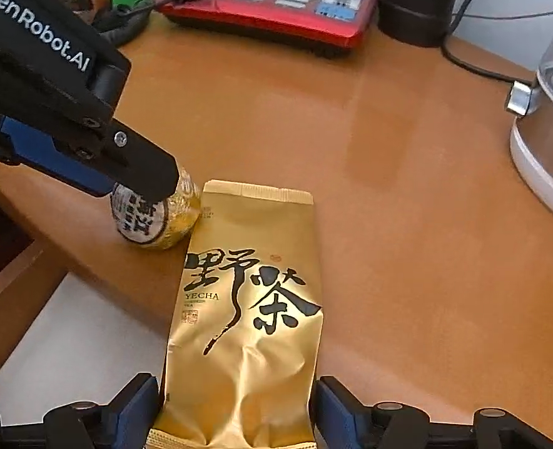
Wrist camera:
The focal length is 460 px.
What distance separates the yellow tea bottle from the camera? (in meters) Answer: Not in this picture.
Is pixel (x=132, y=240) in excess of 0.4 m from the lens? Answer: Nope.
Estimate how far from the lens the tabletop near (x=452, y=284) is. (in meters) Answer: 0.212 m.
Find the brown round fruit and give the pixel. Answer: Not in the image.
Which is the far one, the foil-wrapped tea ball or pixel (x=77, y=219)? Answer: Pixel (x=77, y=219).
